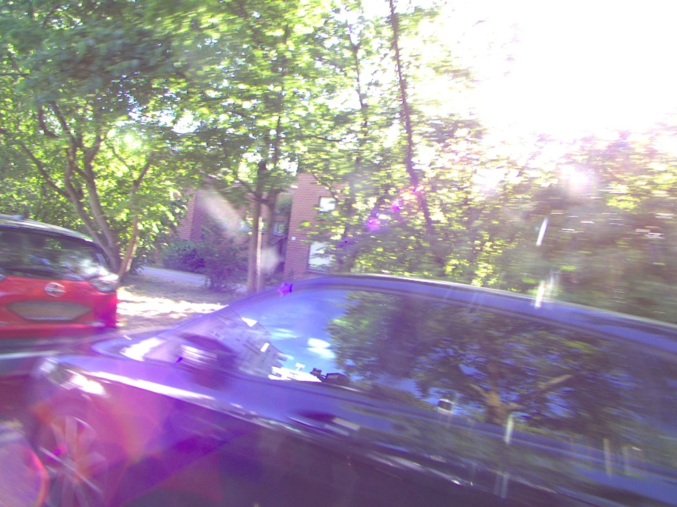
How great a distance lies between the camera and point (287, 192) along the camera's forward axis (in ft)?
20.4

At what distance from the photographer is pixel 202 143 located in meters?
5.99

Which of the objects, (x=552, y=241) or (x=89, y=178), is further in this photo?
(x=89, y=178)

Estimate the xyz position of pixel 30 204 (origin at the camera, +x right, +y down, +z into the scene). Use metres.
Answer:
(-9.39, -1.44, 12.25)

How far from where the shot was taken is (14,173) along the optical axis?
11.0 metres

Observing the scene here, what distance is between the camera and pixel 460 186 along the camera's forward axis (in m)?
9.10

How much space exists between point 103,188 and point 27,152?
2681mm

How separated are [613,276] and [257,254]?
370 inches

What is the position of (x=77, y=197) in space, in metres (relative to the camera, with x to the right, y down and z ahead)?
(-7.00, -1.43, 10.84)

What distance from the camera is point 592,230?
13.3 ft

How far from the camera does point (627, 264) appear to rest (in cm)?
394

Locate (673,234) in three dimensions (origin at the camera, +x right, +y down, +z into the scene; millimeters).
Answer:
(2868, -156, 3757)

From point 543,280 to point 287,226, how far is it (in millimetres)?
20373

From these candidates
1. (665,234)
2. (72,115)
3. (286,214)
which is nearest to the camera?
(665,234)

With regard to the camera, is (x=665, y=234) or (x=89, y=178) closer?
(x=665, y=234)

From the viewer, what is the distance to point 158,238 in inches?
529

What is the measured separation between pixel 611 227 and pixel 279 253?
2093 cm

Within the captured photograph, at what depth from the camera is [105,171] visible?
14.4m

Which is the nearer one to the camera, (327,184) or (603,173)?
(603,173)

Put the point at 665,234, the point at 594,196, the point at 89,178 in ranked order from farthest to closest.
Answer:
1. the point at 89,178
2. the point at 594,196
3. the point at 665,234

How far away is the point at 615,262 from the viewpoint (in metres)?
3.88

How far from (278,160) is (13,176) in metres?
8.63

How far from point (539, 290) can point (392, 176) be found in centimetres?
504
